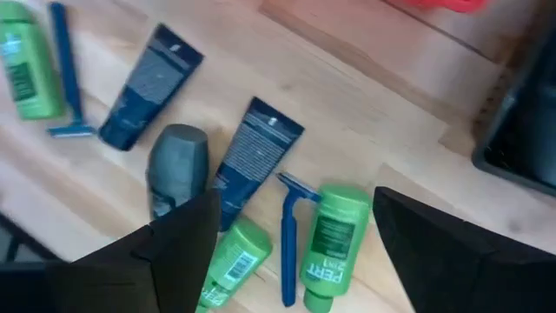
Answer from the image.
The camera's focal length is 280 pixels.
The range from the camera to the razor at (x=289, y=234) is 0.209m.
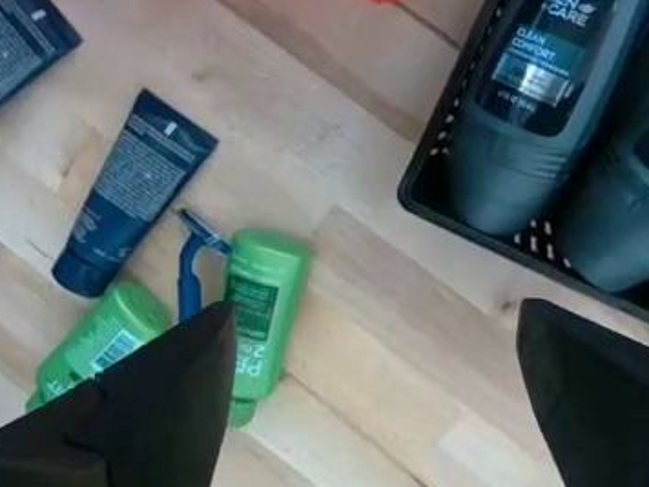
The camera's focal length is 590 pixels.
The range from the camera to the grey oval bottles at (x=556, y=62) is 0.182m.
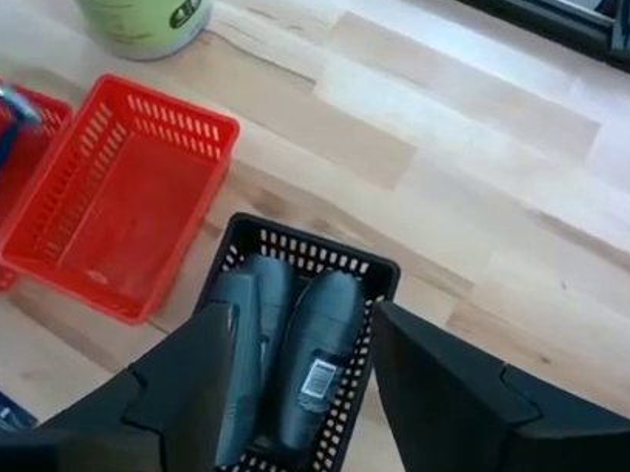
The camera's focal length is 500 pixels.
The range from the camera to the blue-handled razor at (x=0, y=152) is 0.380m.
